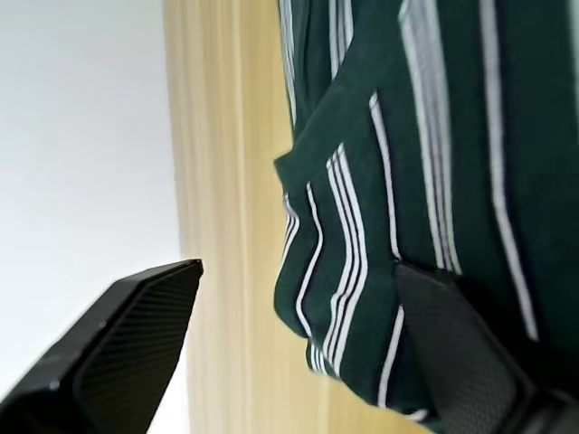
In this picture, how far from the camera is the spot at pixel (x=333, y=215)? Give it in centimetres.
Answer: 12.7cm
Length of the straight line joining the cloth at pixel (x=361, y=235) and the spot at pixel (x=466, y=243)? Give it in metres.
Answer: 0.041m
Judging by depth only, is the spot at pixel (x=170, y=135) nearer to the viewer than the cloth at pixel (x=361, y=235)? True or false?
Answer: False
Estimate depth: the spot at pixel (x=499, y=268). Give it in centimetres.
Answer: 6.7cm
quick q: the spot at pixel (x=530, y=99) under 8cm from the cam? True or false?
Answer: True
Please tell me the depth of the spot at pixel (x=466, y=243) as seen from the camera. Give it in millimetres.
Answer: 75mm
